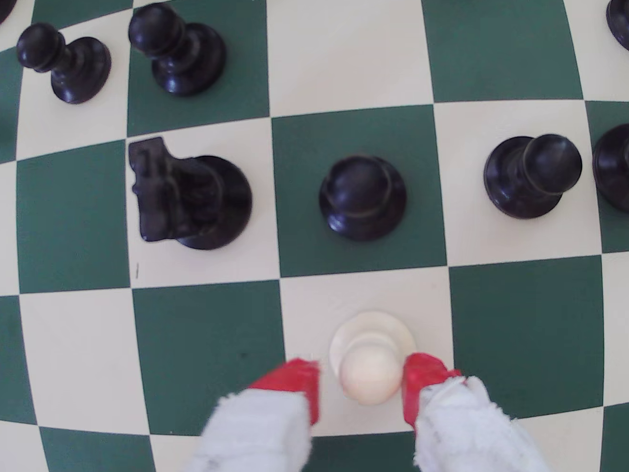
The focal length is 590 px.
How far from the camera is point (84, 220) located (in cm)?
13.6

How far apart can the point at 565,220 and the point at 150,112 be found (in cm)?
10.0

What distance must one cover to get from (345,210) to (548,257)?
0.166 feet

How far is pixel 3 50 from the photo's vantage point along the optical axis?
14.2 cm

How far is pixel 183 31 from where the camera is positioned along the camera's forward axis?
11.4 centimetres

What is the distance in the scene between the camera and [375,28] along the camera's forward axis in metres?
0.128

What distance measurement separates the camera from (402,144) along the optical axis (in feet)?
0.415

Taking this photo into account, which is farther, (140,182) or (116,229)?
(116,229)

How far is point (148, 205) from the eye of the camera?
0.315ft

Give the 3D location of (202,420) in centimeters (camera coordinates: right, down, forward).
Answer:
(-2.7, 4.3, 13.0)

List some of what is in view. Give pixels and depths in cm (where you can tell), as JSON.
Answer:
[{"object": "cream pawn", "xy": [367, 378]}, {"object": "black knight", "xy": [187, 194], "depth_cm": 10.9}, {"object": "black pawn", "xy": [362, 197], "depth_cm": 10.0}]

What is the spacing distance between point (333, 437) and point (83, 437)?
6.6 centimetres

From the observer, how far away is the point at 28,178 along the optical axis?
0.139m

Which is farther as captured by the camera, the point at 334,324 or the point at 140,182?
the point at 334,324

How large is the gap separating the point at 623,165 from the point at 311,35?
7.7 centimetres

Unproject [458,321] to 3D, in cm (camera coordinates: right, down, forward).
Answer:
(3.1, 1.8, 12.4)

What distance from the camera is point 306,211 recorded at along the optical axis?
129 millimetres
